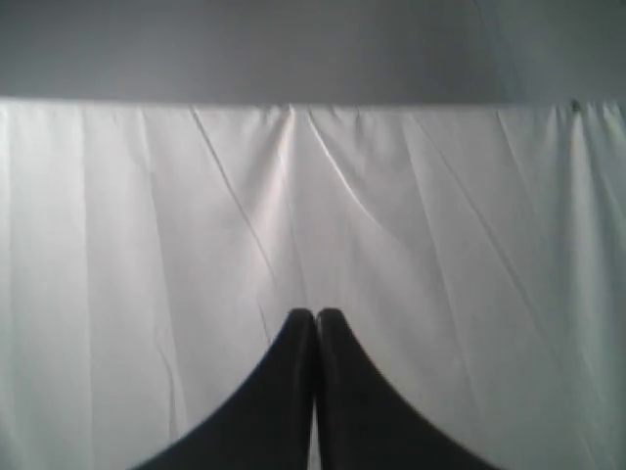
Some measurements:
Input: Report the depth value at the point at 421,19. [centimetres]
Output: 103.1 centimetres
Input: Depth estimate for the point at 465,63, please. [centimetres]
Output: 105.2 centimetres
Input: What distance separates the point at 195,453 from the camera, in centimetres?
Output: 6.1 centimetres
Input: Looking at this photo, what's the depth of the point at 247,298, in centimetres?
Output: 83.8 centimetres
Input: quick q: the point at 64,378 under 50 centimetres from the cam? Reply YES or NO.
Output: NO
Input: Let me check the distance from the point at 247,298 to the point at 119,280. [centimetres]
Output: 21.2 centimetres
